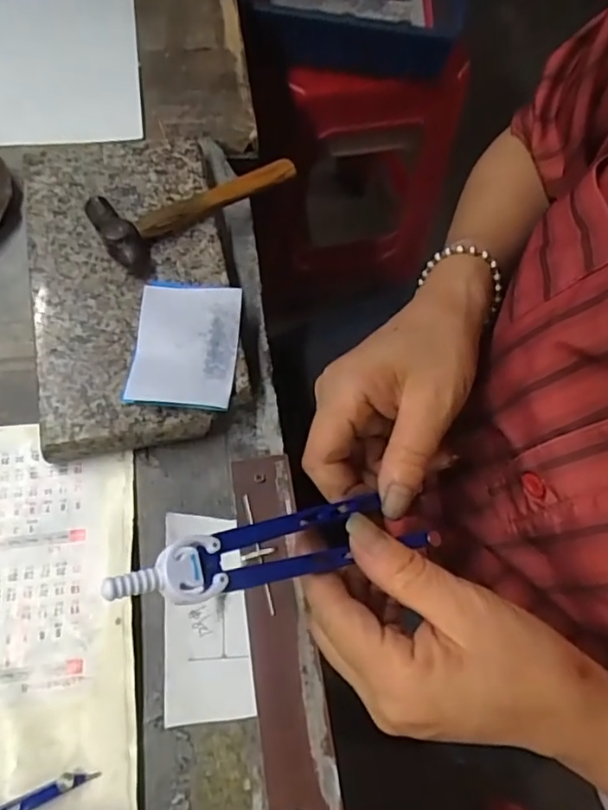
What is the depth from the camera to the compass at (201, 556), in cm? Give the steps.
Opposite edges: (102, 595), (437, 539)
True size parallel to the image plane: about 14.1 cm
Size in pixels = sqrt((437 - 102)^2 + (595 - 539)^2) = 340 px
Focal length: about 590 px
Distance = focal length * true size / size in pixels = 590 * 14.1 / 340 = 24.5 cm
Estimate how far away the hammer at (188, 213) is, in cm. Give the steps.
Opposite edges: (86, 216), (295, 174)
True size parallel to the image plane: about 15.4 cm
Size in pixels = sqrt((295 - 86)^2 + (216 - 174)^2) = 213 px
Distance = focal length * true size / size in pixels = 590 * 15.4 / 213 = 42.7 cm
